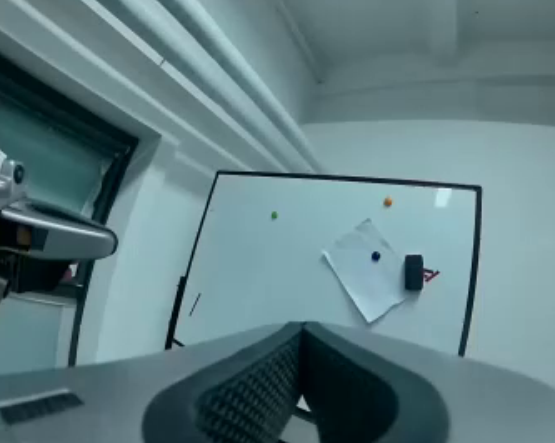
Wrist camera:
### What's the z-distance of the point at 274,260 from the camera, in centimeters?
The depth is 101.3 centimeters.

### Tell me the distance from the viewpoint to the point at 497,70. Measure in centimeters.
It's 136.6 centimeters away.

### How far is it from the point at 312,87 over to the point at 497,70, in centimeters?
It's about 166.7 centimeters.

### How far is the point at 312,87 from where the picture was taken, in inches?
Roughly 86.9 inches.

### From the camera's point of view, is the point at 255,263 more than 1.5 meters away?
no

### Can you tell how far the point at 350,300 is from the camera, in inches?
Close to 32.7 inches.

